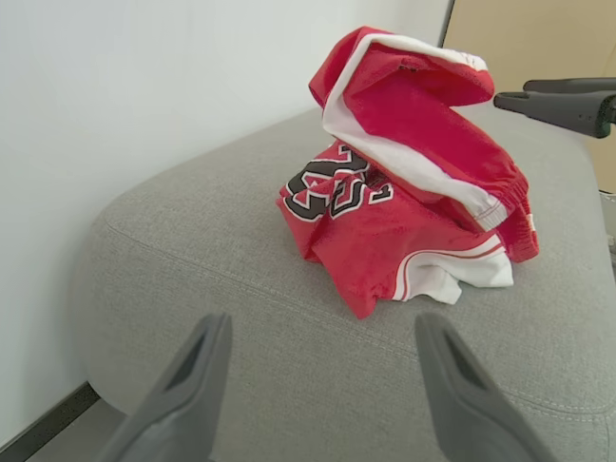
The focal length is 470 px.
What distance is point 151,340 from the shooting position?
447 mm

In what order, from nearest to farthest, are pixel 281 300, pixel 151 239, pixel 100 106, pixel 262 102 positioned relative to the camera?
pixel 281 300
pixel 151 239
pixel 100 106
pixel 262 102

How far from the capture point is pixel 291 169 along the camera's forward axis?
54.5 cm

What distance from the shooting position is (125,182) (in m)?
0.57

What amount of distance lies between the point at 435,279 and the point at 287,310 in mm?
126

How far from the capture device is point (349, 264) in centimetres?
34.6

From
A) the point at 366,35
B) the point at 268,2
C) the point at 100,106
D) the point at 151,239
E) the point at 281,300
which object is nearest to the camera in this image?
the point at 366,35

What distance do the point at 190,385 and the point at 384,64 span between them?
0.28 m

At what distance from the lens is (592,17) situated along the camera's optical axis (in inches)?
65.79

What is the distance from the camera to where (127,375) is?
0.49 metres

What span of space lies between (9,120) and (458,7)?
5.769 feet

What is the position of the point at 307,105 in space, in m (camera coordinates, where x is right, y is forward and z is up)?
(0.001, 0.934, 0.243)

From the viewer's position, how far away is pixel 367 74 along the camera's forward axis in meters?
0.32

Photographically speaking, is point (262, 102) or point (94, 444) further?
point (262, 102)

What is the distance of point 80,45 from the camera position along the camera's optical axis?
0.46 metres

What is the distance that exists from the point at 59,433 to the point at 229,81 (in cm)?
53.5

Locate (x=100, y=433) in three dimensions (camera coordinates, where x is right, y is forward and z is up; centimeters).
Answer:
(-27.8, 61.4, -27.1)

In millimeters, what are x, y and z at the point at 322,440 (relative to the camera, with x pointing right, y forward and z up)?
(13, 389, -182)

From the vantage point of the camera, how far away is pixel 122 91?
20.77 inches

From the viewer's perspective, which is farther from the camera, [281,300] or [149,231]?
[149,231]

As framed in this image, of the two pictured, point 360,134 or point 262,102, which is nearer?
point 360,134

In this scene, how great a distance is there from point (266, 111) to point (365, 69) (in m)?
0.51

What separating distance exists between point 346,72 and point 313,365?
22.8 cm
